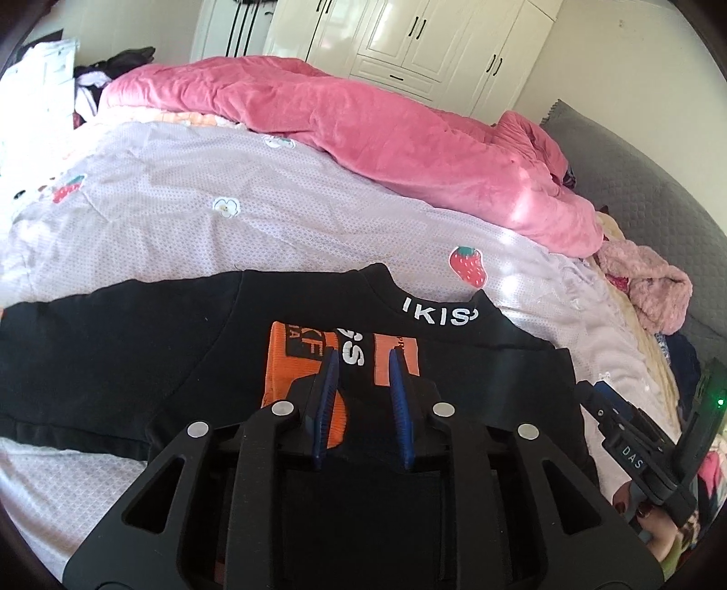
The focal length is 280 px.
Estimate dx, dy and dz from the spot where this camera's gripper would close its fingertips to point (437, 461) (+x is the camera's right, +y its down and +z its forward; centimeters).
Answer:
(2.1, 1.2, -6.6)

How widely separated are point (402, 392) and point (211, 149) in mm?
430

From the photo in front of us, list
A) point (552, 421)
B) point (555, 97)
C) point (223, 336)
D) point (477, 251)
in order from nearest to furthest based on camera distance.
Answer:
point (223, 336), point (552, 421), point (477, 251), point (555, 97)

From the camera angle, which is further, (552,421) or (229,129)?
(229,129)

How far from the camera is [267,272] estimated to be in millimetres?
231

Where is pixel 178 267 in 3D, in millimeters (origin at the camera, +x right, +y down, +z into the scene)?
(-169, -19, 215)

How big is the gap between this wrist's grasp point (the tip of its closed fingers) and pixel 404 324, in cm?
13.0

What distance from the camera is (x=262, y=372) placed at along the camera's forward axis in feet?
0.586

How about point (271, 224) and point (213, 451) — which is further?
point (271, 224)

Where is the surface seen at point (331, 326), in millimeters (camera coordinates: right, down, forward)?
(-26, 30, 222)

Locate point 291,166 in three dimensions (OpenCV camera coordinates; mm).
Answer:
(-106, -181, 375)

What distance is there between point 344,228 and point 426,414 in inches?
10.73

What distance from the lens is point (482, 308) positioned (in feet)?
0.969

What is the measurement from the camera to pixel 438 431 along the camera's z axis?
7.2 centimetres

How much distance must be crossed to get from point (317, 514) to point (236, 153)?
0.440 meters

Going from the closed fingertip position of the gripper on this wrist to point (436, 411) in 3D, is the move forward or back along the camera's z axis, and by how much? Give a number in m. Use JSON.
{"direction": "back", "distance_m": 0.054}

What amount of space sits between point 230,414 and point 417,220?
33.5cm

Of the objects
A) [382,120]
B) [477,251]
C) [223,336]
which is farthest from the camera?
[382,120]

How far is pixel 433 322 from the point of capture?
27.0 cm

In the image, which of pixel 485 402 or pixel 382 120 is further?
pixel 382 120

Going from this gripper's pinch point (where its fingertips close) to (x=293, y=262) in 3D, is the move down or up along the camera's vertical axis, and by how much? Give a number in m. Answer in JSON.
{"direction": "up", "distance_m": 0.061}

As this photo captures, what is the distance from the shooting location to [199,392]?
0.150 m

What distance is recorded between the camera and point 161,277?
0.202 m

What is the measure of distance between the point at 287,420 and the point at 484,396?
0.214 m

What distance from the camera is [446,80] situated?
1939 millimetres

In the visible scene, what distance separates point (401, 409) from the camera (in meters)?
0.085

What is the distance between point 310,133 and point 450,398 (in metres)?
0.467
